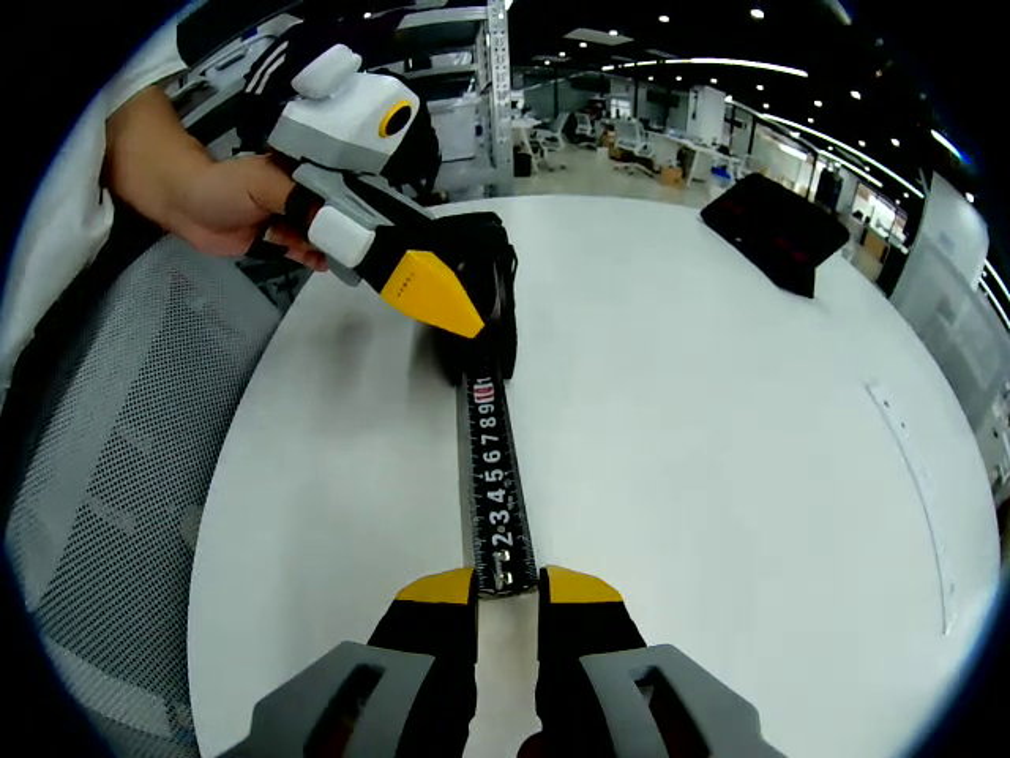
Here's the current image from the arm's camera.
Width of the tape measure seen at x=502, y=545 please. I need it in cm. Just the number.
2.3

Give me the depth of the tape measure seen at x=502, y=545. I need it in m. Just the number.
0.117

